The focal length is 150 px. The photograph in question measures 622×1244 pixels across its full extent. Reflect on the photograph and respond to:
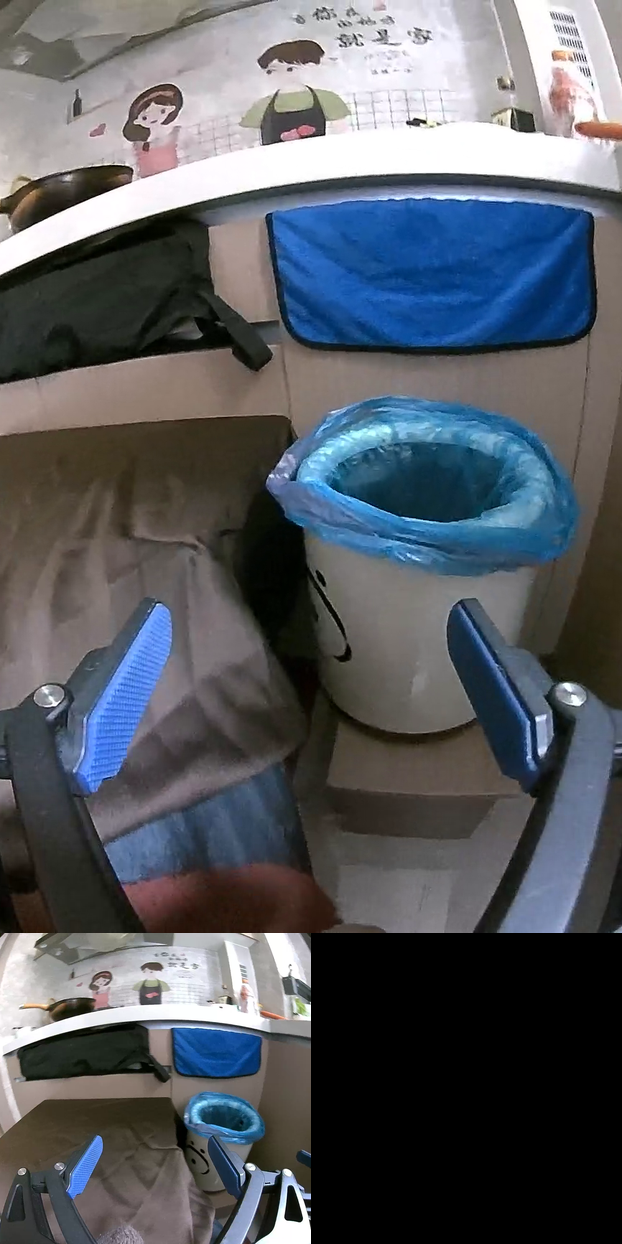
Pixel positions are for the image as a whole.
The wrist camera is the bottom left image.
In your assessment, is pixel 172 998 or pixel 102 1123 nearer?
pixel 102 1123

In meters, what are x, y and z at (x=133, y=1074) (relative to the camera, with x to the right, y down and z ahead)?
(-0.080, -0.053, 0.529)

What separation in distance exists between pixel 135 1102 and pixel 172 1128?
0.194 metres

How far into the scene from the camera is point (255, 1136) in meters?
0.313

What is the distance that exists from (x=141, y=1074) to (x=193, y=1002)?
0.758 meters

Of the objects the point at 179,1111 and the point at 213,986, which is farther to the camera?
the point at 213,986

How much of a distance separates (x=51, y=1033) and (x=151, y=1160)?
1.909 feet

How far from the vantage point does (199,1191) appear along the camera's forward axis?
0.895 feet

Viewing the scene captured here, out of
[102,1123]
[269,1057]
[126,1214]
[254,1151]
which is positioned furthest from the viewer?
[254,1151]

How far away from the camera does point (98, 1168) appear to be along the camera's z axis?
24.5cm

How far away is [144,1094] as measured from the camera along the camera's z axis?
553 millimetres

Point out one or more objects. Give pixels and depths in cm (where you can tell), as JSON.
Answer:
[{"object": "range hood", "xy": [96, 944]}, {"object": "pale tabletop", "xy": [129, 1014], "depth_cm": 43.3}, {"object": "wok", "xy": [67, 1008], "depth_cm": 61.3}, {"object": "lined bin", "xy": [221, 1123]}]

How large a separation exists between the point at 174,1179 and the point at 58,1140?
30.5 centimetres

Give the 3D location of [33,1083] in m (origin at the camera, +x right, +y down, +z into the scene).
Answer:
(-0.619, -0.034, 0.558)

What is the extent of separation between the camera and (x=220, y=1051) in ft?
1.545

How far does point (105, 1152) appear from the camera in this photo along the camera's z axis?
28.7 centimetres

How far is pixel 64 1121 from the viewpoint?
40.1 centimetres

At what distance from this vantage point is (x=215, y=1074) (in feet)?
1.632
